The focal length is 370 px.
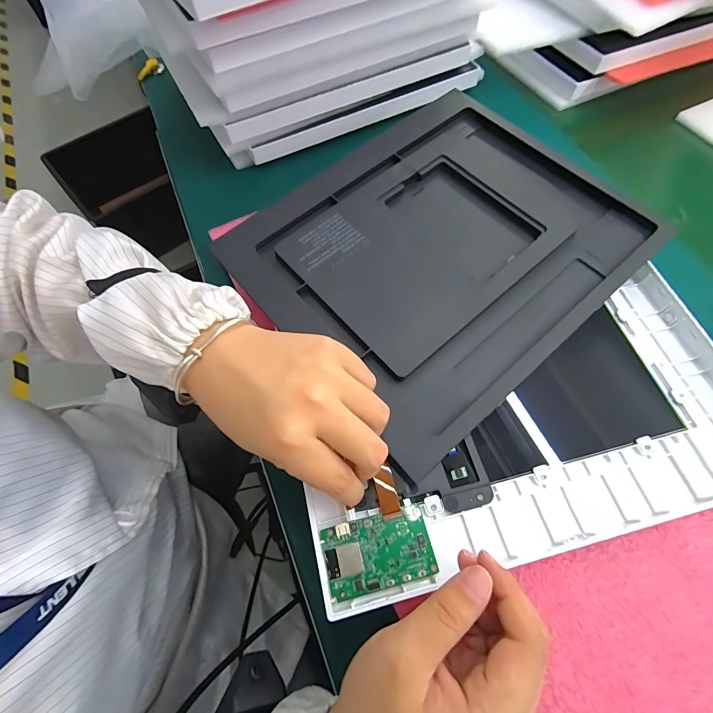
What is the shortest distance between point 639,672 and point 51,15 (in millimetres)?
1055

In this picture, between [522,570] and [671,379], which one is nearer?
[522,570]

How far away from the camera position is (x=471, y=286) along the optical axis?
0.287 metres

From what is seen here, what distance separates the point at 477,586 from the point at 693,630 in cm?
15.4

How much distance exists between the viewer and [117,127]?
3.945ft

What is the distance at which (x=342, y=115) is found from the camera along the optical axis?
427 millimetres

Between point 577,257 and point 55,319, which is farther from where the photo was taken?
point 577,257

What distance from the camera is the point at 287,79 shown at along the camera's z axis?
36.8cm

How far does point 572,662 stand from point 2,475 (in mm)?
332

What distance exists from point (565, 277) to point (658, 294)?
0.242 ft

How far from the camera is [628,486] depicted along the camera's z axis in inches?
9.37

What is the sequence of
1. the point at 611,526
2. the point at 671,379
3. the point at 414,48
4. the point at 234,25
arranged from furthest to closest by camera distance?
the point at 414,48 > the point at 234,25 > the point at 671,379 > the point at 611,526

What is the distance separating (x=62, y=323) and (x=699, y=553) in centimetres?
43.9

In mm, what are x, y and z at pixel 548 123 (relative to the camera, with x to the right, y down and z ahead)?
(256, -310, 494)

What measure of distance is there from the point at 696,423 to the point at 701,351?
0.183 ft

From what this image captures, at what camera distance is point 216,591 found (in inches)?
16.25

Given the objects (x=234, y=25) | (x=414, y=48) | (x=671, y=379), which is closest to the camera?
(x=671, y=379)

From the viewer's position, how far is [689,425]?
0.835 feet

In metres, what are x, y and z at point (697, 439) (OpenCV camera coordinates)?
(0.230, 0.056, 0.250)

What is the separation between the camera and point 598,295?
27.6cm

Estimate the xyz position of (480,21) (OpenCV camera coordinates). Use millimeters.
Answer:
(144, -388, 430)

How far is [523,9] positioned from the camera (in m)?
0.447

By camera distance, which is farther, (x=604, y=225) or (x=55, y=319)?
(x=604, y=225)
